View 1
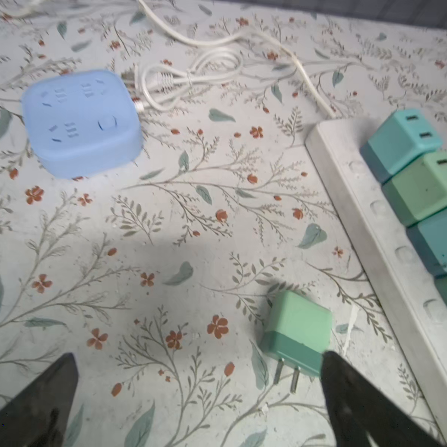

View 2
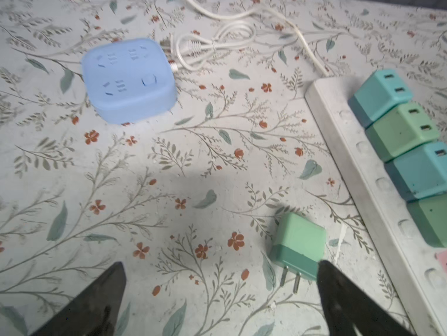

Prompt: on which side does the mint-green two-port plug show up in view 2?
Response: right

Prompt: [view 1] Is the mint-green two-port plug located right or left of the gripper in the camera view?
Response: right

